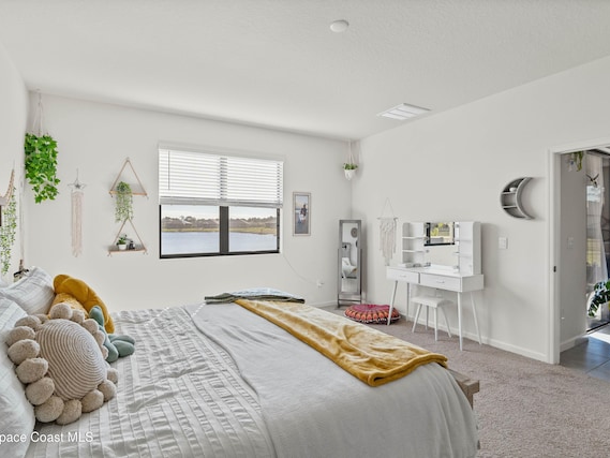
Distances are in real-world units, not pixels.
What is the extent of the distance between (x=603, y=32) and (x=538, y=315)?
7.97ft

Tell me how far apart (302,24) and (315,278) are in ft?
12.3

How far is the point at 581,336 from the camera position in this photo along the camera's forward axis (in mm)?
4030

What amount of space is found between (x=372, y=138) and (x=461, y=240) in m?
2.22

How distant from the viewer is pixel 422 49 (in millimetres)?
2718

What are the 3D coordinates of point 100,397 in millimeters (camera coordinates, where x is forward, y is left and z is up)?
(1218, 751, -616)

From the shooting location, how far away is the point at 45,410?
1081 millimetres

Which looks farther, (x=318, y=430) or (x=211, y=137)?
(x=211, y=137)

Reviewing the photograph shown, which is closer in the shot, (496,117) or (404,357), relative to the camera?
(404,357)

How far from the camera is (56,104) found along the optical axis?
3.57m

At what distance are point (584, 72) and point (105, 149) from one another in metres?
4.81

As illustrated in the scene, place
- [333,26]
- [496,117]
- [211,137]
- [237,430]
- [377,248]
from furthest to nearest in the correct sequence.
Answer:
[377,248]
[211,137]
[496,117]
[333,26]
[237,430]

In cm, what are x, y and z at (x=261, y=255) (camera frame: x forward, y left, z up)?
(492, 64, -39)

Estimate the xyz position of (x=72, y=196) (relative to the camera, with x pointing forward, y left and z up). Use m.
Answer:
(3.66, 2.58, 0.36)

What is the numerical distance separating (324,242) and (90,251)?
3.24 m

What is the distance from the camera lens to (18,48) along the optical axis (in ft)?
8.53

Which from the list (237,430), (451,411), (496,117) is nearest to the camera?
(237,430)

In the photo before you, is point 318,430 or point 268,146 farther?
point 268,146

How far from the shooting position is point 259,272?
4886 mm

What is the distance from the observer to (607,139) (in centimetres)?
297

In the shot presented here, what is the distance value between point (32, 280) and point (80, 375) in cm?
101

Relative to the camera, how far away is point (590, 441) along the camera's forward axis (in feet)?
7.06

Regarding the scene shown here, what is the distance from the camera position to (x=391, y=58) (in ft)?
9.37
